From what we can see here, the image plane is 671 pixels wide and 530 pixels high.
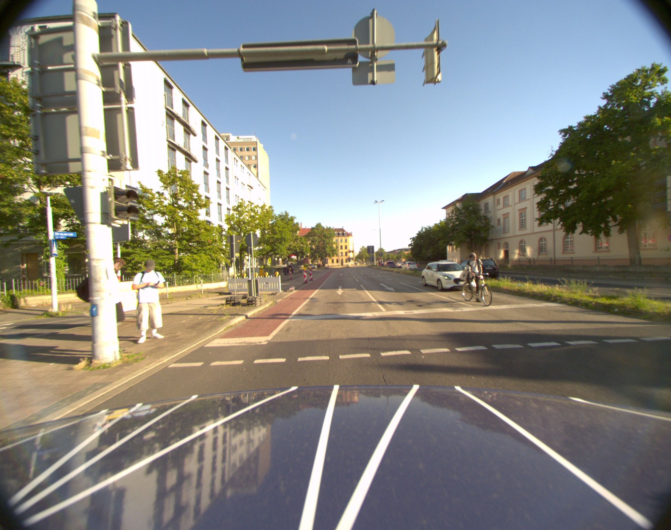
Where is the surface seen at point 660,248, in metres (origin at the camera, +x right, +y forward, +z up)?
(26.91, 19.60, 1.60)

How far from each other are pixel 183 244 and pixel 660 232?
37.9m

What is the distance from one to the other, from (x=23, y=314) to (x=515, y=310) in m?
19.6

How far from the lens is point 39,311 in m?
10.8

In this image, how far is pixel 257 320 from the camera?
7.79 m

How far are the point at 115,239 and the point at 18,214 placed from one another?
3.67 m

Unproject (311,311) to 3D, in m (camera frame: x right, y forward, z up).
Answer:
(-0.98, 8.91, -1.65)

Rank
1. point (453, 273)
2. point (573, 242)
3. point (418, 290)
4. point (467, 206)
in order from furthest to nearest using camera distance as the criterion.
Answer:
point (467, 206) > point (573, 242) > point (418, 290) > point (453, 273)

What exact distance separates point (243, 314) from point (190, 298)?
780 centimetres

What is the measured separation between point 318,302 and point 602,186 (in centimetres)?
2145

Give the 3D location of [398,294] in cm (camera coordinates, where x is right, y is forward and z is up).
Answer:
(320, 1220, -138)

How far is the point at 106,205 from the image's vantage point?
12.5 ft

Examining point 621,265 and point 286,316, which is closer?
point 286,316

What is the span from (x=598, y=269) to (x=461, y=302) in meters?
21.7

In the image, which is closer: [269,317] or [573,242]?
[269,317]

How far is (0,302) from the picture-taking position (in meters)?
10.6

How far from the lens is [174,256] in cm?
1820

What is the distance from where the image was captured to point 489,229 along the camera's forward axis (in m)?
39.6

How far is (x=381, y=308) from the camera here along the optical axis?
28.5 ft

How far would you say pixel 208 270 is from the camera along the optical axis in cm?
1816

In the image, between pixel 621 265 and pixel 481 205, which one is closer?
pixel 621 265

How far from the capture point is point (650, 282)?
1406 cm

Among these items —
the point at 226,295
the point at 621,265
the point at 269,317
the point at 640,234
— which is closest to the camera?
the point at 269,317
